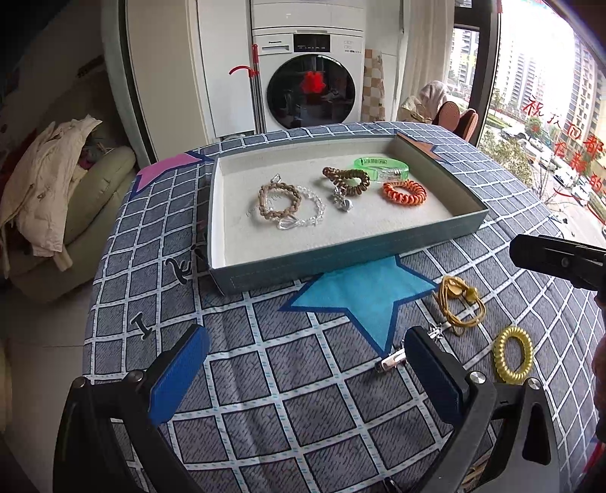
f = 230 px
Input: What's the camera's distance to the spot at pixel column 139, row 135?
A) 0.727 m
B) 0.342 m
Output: A) 0.727 m
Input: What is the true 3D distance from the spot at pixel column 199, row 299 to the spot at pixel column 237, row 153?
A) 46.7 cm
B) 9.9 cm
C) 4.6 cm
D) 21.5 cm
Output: D) 21.5 cm
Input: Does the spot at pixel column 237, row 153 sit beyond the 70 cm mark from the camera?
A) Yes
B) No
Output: B) No
